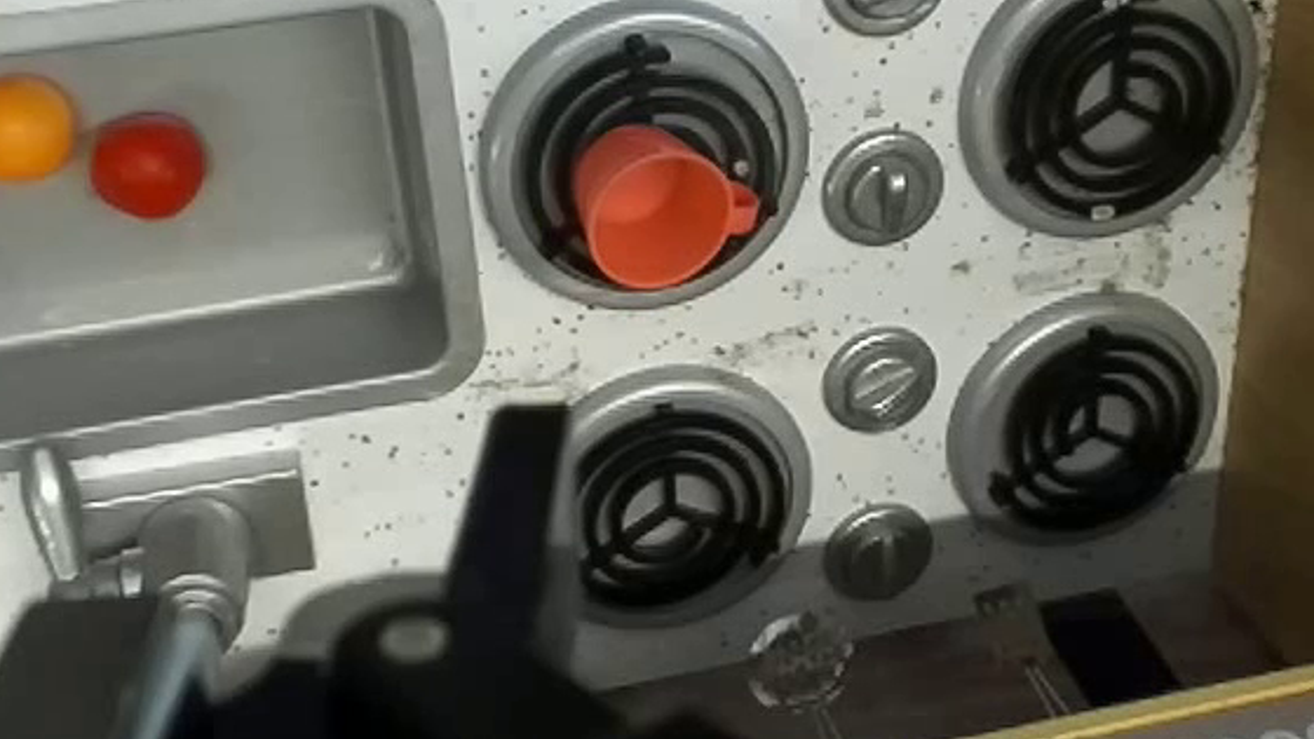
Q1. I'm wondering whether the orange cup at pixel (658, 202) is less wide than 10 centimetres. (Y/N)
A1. Y

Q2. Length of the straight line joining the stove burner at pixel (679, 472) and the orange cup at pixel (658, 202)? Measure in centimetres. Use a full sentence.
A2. As the crow flies, the stove burner at pixel (679, 472) to the orange cup at pixel (658, 202) is 14.4 centimetres.

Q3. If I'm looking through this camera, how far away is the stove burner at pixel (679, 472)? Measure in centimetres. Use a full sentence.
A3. From the lens, the stove burner at pixel (679, 472) is about 72.9 centimetres away.

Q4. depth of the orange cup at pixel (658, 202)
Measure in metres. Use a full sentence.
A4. The z-distance from the camera to the orange cup at pixel (658, 202) is 0.638 metres.

